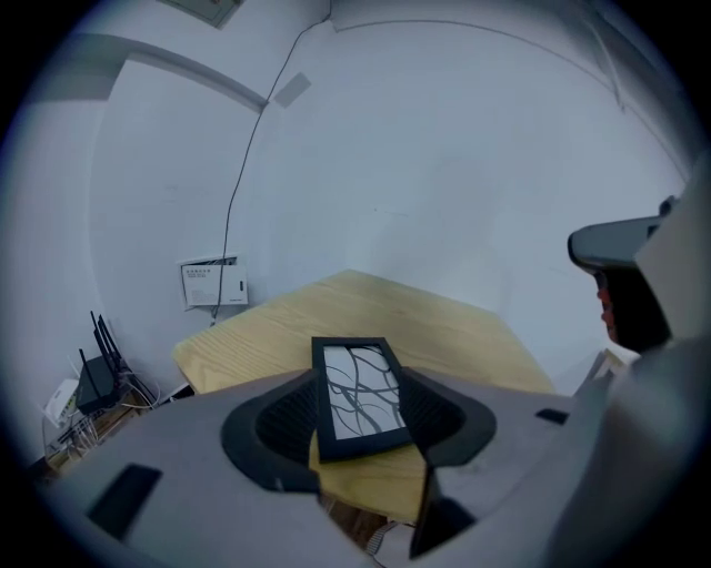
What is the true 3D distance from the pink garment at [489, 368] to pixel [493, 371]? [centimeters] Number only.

Not in the image.

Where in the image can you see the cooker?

Can't see any cooker.

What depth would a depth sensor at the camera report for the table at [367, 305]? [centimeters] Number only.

38.3

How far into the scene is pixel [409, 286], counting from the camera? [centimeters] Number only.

60.3

